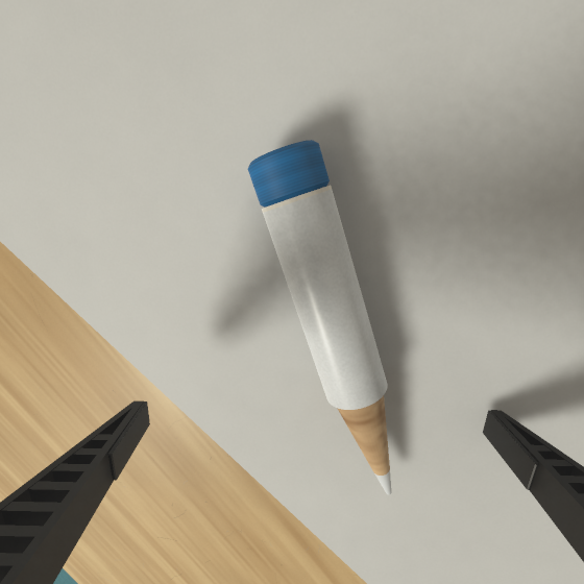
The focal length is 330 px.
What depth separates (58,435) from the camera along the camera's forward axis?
15.6 cm

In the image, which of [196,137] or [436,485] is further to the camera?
[436,485]

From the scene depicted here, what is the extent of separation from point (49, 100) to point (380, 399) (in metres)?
0.134

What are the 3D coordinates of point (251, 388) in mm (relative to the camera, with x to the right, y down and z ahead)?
(-15, 35, 119)

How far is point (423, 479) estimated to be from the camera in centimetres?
11.6

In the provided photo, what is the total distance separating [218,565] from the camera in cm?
16.2

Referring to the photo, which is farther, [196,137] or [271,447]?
[271,447]

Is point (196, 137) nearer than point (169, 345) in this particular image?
Yes

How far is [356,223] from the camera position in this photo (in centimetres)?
9.2

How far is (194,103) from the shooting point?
91mm

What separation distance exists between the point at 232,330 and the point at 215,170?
2.03 inches

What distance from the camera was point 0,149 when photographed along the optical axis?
11.0 cm

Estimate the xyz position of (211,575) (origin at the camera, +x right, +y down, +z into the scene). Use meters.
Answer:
(-0.041, 0.144, 0.166)

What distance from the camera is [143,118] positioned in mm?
95

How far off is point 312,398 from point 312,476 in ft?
0.118

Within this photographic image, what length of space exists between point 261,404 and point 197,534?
0.090 metres

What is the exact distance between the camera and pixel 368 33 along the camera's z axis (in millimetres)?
77

